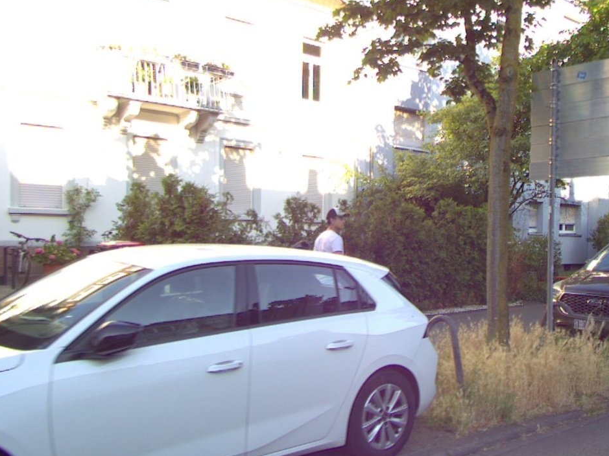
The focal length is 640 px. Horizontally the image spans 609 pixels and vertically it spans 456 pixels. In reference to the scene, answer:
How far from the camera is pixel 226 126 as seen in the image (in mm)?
17893

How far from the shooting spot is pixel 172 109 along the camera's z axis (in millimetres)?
16675

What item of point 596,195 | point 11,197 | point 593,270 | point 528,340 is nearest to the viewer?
point 528,340

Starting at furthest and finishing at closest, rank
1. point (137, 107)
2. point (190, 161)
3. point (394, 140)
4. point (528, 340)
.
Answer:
1. point (394, 140)
2. point (190, 161)
3. point (137, 107)
4. point (528, 340)

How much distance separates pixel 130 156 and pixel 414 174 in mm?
7516

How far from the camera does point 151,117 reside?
16.6 m

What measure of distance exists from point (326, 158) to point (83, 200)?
766cm

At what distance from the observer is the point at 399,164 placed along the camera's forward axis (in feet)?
58.5

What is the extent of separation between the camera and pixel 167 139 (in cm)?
1699

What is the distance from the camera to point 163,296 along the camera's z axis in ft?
16.3

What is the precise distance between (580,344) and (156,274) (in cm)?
431

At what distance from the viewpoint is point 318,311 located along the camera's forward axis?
13.5ft

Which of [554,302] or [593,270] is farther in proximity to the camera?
[593,270]

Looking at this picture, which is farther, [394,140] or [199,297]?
[394,140]

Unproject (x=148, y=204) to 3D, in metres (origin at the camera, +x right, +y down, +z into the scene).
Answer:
(-3.18, -0.46, 13.24)

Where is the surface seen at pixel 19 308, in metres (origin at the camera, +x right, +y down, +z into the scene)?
(-1.59, 0.43, 3.62)

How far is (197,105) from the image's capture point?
53.7 feet

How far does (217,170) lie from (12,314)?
46.7ft

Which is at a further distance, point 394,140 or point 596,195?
point 596,195

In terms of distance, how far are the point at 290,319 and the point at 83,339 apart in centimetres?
151

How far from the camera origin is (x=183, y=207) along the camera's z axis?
38.6 ft

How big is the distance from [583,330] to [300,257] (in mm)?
4109

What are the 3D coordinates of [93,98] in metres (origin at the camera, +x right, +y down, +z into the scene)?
(-5.01, -2.98, 15.54)
